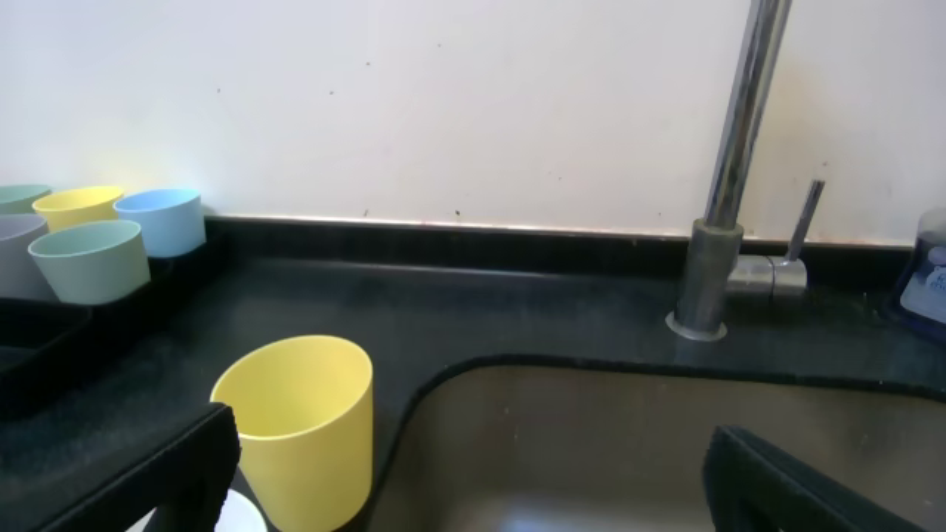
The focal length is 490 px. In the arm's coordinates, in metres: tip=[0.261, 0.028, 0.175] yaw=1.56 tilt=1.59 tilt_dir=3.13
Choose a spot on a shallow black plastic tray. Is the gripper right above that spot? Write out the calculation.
Shallow black plastic tray: at (64, 339)
Spot straight below the gripper: below the image
Gap right in the image ~ -0.303 m
Gap up in the image ~ 0.205 m
Image right, in the arm's axes = (cos(yaw), sin(yaw)) = (cos(1.56), sin(1.56)) = (0.011, 1.000)
Image up, in the arm's axes = (-sin(yaw), cos(yaw)) = (-1.000, 0.011)
Move = gap right * image right + gap up * image up = -0.303 * (0.011, 1.000) + 0.205 * (-1.000, 0.011) = (-0.208, -0.301) m
New position = tip + move = (0.261, 0.028) + (-0.208, -0.301) = (0.053, -0.273) m
Length of the move = sqrt((-0.208)**2 + (-0.301)**2) = 0.366 m
Lined up (within 0.02 m)? 0.366 >= 0.02, so no
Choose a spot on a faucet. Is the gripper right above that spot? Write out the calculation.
Faucet: at (725, 272)
Spot straight below the gripper: below the image
Gap right in the image ~ 0.188 m
Gap up in the image ~ 0.263 m
Image right, in the arm's axes = (cos(yaw), sin(yaw)) = (cos(1.56), sin(1.56)) = (0.011, 1.000)
Image up, in the arm's axes = (-sin(yaw), cos(yaw)) = (-1.000, 0.011)
Move = gap right * image right + gap up * image up = 0.188 * (0.011, 1.000) + 0.263 * (-1.000, 0.011) = (-0.261, 0.191) m
New position = tip + move = (0.261, 0.028) + (-0.261, 0.191) = (0.000, 0.219) m
Length of the move = sqrt((-0.261)**2 + 0.191**2) = 0.323 m
Lined up (within 0.02 m)? 0.323 >= 0.02, so no
